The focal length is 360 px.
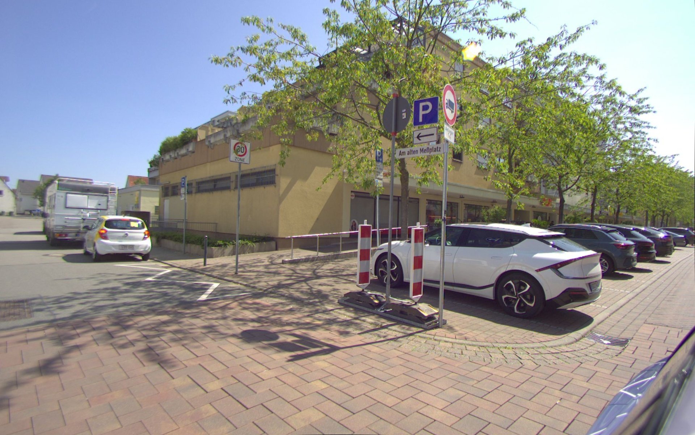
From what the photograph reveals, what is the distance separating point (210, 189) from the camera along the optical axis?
65.2 feet

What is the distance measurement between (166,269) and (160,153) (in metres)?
18.2

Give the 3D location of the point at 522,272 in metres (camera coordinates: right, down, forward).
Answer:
(3.06, 0.96, 6.13)

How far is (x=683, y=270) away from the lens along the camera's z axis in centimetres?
1355

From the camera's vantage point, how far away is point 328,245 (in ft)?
53.6

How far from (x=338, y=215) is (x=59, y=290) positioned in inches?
443

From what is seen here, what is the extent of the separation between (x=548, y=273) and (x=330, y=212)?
11.5 metres

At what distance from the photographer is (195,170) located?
71.4 feet

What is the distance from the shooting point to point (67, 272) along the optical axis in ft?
31.1

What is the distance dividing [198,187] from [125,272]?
41.8 ft

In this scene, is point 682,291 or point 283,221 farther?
point 283,221

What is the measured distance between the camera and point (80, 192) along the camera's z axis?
50.4ft

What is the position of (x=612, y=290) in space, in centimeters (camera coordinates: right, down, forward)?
(664, 182, 885)

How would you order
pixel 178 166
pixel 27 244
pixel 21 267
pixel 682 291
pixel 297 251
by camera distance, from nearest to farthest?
1. pixel 682 291
2. pixel 21 267
3. pixel 297 251
4. pixel 27 244
5. pixel 178 166

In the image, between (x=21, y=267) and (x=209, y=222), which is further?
(x=209, y=222)

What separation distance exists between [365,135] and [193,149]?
16.6 meters

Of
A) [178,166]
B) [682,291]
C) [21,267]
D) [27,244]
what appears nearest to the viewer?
[682,291]

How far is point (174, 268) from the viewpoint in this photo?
35.9ft

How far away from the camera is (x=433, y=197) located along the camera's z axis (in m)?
22.1

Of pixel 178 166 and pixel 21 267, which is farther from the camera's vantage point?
pixel 178 166

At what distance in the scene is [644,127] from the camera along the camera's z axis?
65.7 feet

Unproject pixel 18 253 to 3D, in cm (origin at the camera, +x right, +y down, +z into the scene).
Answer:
(-1215, 144, 1345)

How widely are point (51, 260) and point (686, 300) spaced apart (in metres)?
17.4
